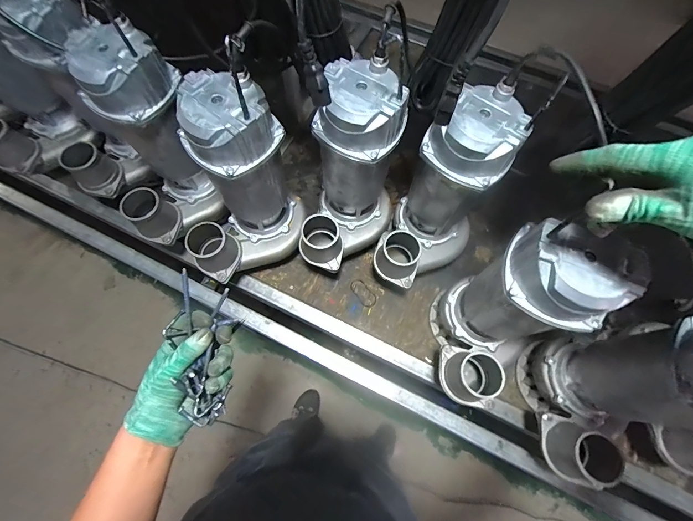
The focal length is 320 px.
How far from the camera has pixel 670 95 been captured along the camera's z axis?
306 millimetres

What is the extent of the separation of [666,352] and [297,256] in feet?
2.06

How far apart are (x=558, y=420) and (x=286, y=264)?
0.60 meters

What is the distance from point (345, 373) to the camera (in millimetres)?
689

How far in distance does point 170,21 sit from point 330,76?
1.569ft

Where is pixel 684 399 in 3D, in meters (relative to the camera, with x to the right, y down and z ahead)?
(0.387, 0.159, 0.361)

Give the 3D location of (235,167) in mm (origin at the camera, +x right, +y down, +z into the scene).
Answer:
(-156, -131, 442)

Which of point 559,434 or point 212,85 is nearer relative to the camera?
point 212,85

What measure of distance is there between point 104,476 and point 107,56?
521 mm

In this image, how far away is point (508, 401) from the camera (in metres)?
0.66

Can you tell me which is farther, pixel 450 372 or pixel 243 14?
pixel 450 372

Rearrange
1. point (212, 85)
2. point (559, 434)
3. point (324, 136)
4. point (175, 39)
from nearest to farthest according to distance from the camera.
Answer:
point (212, 85) < point (324, 136) < point (559, 434) < point (175, 39)

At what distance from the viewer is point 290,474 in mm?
421

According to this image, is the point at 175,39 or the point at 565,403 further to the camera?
the point at 175,39

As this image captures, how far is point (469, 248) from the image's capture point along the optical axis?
30.19 inches

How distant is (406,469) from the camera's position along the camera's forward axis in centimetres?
131.7

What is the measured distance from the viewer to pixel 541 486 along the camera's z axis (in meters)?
1.28

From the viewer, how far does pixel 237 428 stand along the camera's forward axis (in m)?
1.41

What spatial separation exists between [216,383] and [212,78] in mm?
395

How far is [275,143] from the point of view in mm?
465

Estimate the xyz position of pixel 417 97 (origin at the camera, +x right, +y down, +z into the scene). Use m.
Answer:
(0.106, -0.243, 0.472)

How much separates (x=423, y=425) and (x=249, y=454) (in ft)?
3.38

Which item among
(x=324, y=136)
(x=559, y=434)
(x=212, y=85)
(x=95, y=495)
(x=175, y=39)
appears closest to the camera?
(x=95, y=495)
